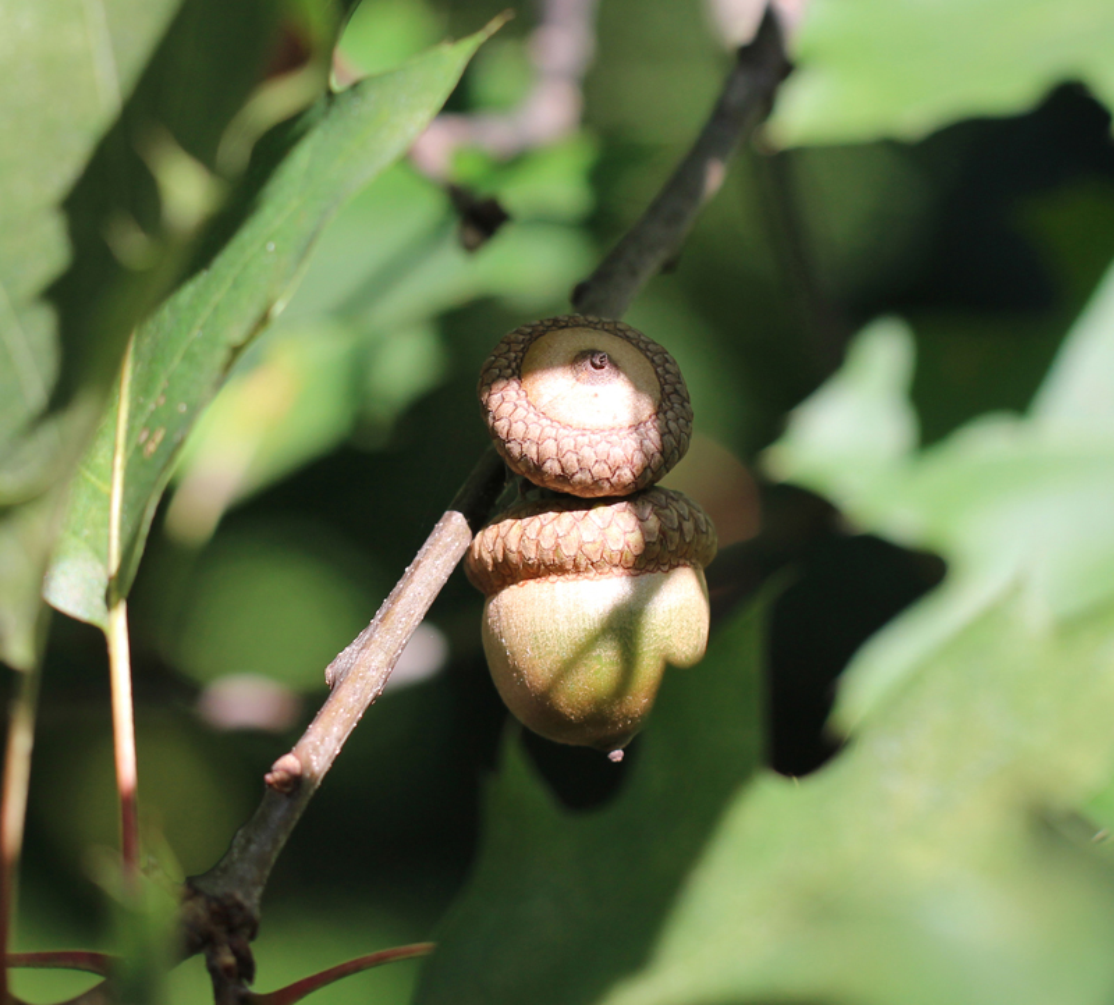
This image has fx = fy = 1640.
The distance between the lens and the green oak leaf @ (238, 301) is 125 mm.
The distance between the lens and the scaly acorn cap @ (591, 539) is 131 mm.
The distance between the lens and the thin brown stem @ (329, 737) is 118 mm.
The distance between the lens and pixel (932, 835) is 113 mm.
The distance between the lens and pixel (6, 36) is 135 mm.
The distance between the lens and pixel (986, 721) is 117 mm.
